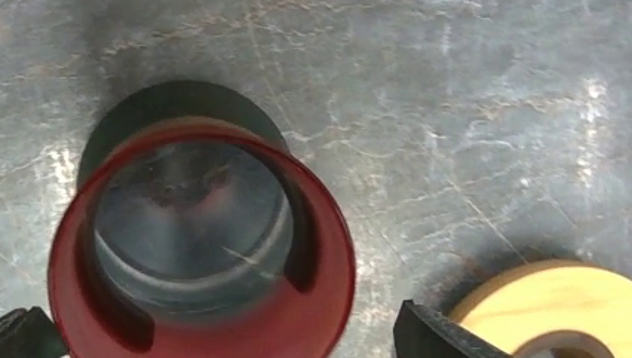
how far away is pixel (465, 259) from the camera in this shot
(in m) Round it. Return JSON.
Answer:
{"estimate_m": 0.31}
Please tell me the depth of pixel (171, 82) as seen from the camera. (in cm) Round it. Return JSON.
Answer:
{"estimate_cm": 26}
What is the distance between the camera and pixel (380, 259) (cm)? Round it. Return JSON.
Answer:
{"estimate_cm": 30}
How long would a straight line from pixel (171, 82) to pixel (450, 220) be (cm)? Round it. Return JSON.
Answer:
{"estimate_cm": 14}
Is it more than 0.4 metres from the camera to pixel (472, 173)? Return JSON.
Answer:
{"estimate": false}
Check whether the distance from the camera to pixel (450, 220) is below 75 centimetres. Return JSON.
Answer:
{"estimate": true}
